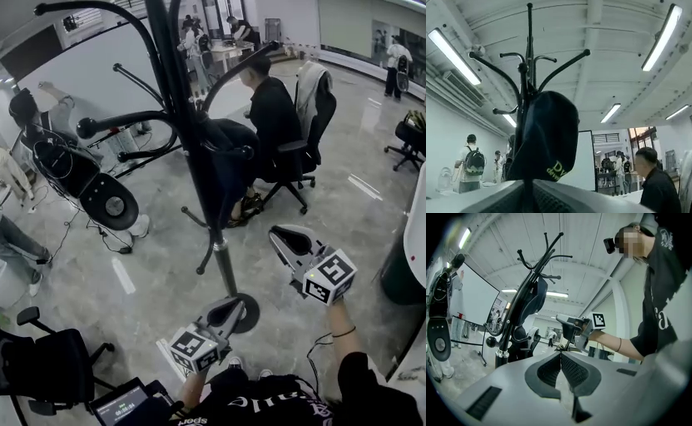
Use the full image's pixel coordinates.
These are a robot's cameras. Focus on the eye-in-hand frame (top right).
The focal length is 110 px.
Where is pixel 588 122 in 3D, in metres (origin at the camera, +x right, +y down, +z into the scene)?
(1.230, 0.624, 4.781)

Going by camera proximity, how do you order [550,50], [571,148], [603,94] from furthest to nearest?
[603,94] > [550,50] > [571,148]

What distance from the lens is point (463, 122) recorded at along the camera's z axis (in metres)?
2.619

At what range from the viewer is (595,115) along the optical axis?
4.502 metres

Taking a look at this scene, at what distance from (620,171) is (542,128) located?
4.597m

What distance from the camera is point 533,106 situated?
0.836ft

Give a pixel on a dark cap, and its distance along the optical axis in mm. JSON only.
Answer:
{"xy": [543, 132], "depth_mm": 220}

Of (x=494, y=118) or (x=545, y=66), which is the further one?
(x=494, y=118)

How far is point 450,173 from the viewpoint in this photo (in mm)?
1530

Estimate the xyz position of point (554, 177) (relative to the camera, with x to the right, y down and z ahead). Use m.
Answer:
(-0.003, 0.134, 0.194)

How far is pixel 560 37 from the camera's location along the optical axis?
5.791 ft

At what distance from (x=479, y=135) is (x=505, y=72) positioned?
2.678 meters

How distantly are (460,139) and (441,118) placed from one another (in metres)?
0.891

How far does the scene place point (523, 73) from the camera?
22.3cm

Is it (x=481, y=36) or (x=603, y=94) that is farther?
(x=603, y=94)

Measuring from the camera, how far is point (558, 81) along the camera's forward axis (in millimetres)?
2748

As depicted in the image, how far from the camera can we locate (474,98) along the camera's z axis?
2387 millimetres

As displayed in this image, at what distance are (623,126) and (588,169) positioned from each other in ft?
11.947
